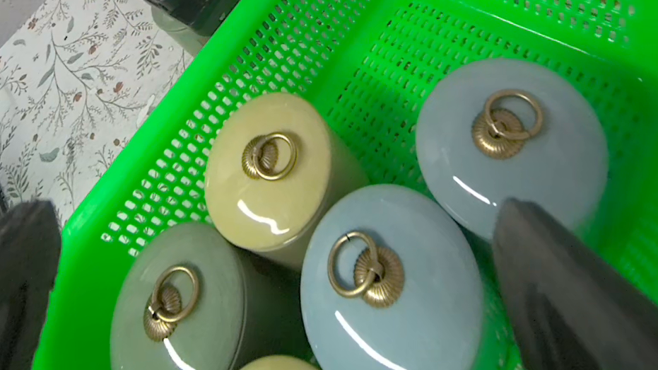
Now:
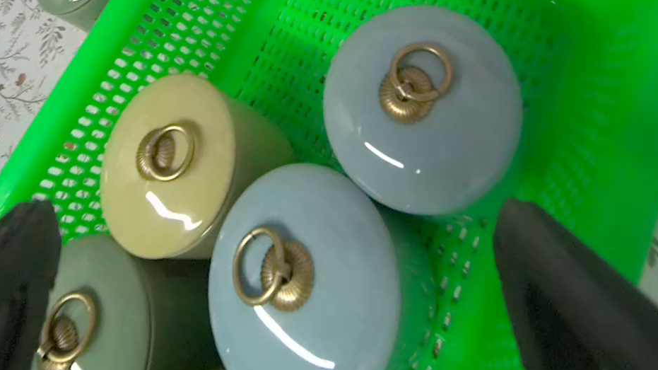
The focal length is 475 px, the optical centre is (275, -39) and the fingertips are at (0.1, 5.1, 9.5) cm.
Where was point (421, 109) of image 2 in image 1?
[512, 147]
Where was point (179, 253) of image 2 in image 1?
[267, 251]
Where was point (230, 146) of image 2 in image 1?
[326, 160]
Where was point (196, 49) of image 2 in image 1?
[287, 78]
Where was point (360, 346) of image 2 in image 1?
[439, 359]
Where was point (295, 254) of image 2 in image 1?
[386, 258]
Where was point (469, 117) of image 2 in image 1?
[556, 165]
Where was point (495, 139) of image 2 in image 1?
[578, 190]
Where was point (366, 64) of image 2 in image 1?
[459, 103]
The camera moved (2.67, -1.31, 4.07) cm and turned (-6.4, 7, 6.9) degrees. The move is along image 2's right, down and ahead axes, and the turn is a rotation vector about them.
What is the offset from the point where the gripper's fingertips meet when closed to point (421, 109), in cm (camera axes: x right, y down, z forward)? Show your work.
In image 1: (512, 147)
Lens distortion: small
Without the rotation = (512, 147) rotated by (6.4, -7, -6.9) degrees = (453, 57)
Disparity in y = 57 − 109 = -52 px
Pixels from centre = 57 − (-39) = 96 px
Depth = (focal length × move down − pixels from centre × move ahead) ÷ disparity = (475 × (-1.31) − 96 × 4.07) ÷ (-52) = (-622.25 − 390.72) ÷ (-52) = -1012.97 ÷ (-52) = 19.5 cm
Right of the camera ≈ 6.0 cm
Down from the camera ≈ 5.6 cm
From the fingertips = (right, down, depth) − fingertips = (6.0, 5.6, 19.5) − (0.1, 5.1, 9.5) = (5.9, 0.5, 10.0) cm
Would the fingertips close on that exact spot? no
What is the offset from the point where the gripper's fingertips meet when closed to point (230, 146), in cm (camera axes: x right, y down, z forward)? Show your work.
In image 1: (326, 160)
Lens distortion: small
Without the rotation = (326, 160) rotated by (6.4, -7, -6.9) degrees = (286, 95)
Disparity in x = 286 − 230 = 56 px
Pixels from centre = 286 − 275 = 11 px
Depth = (focal length × move right − pixels from centre × move ahead) ÷ disparity = (475 × 2.67 − 11 × 4.07) ÷ 56 = (1268.25 − 44.77) ÷ 56 = 1223.48 ÷ 56 = 21.8 cm
Right of the camera ≈ -2.1 cm
Down from the camera ≈ 7.9 cm
From the fingertips = (right, down, depth) − fingertips = (-2.1, 7.9, 21.8) − (0.1, 5.1, 9.5) = (-2.2, 2.8, 12.3) cm
Would the fingertips close on that exact spot? no
